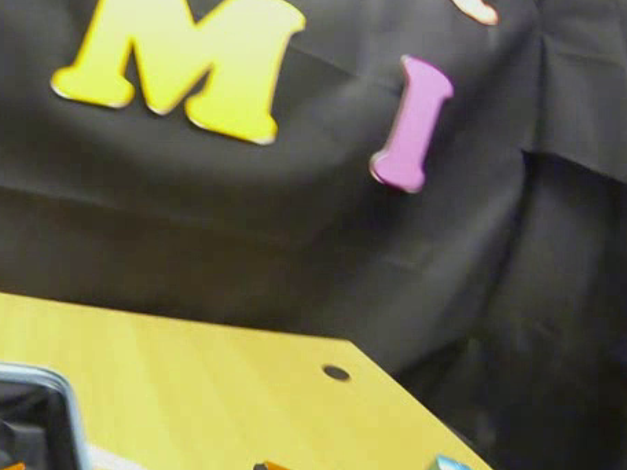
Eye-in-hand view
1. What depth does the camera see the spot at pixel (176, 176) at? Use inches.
About 24.6 in.
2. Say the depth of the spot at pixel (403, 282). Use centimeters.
About 90.8 cm.
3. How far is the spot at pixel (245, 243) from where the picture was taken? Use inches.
About 28.3 in.
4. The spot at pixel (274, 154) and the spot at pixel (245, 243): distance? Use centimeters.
About 17.3 cm.
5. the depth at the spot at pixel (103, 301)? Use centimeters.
About 61.4 cm.
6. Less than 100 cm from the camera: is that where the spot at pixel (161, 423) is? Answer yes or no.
Yes.
